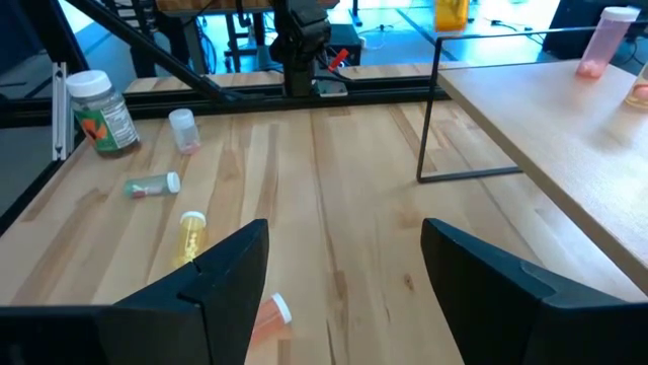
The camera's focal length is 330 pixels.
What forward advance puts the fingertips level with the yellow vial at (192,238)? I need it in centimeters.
20.8
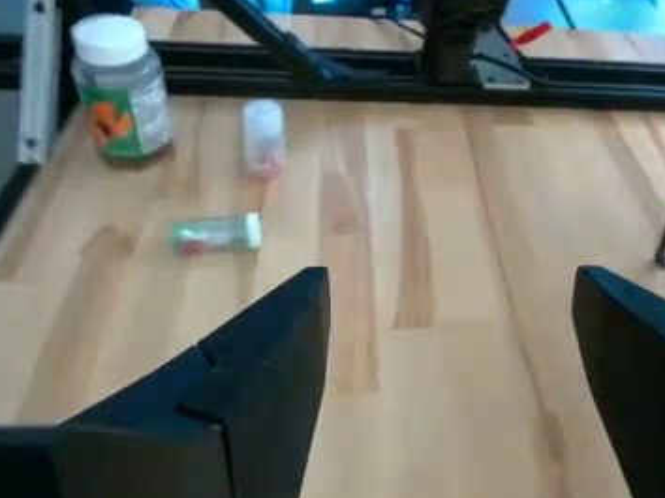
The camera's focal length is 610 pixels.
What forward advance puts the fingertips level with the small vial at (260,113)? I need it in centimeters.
38.5
